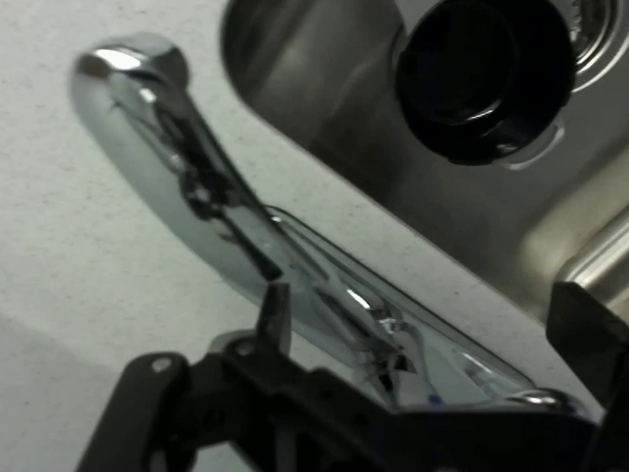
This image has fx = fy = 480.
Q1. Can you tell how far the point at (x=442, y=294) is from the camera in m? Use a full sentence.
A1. The range from the camera to the point at (x=442, y=294) is 0.298 meters.

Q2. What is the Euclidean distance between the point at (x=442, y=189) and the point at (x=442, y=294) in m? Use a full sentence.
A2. The straight-line distance between the point at (x=442, y=189) and the point at (x=442, y=294) is 0.152 meters.

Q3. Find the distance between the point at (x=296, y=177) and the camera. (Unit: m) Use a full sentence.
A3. The point at (x=296, y=177) appears at a camera distance of 0.271 meters.

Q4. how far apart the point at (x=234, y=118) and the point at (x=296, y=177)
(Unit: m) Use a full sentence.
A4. The distance of the point at (x=234, y=118) from the point at (x=296, y=177) is about 0.046 meters.

